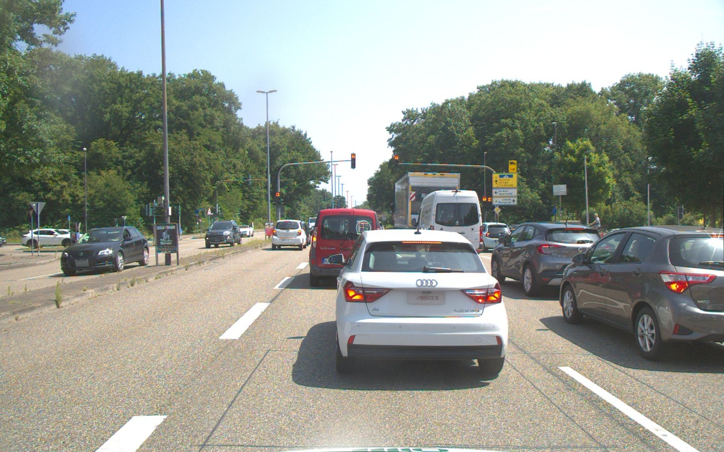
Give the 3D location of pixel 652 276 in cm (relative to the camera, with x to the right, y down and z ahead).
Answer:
(335, 61, 715)

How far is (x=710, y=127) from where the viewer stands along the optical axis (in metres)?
21.7

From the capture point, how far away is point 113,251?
65.6 feet

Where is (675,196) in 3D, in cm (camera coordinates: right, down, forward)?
(1360, -110, 2693)

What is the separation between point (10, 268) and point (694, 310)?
83.2ft

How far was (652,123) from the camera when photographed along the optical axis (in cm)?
2672

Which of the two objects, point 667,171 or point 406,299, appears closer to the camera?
point 406,299

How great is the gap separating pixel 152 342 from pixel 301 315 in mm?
2788

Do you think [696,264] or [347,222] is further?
[347,222]

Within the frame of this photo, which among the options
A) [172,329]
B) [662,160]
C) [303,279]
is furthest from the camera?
[662,160]

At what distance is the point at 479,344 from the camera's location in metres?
5.64

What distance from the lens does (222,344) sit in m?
7.49

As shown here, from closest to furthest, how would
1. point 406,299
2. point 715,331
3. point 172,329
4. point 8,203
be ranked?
point 406,299 < point 715,331 < point 172,329 < point 8,203

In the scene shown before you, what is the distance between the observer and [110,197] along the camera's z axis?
74.9 metres

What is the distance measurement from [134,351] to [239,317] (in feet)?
8.90

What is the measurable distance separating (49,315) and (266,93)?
117 feet

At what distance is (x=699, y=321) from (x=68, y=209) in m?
78.9

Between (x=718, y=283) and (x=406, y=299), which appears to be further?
(x=718, y=283)

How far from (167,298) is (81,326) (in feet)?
10.4

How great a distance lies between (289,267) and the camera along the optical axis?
19853mm

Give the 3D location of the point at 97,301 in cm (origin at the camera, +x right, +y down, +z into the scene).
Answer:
(-495, 138, 1115)

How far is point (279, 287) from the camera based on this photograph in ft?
45.7

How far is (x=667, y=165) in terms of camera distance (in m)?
26.0
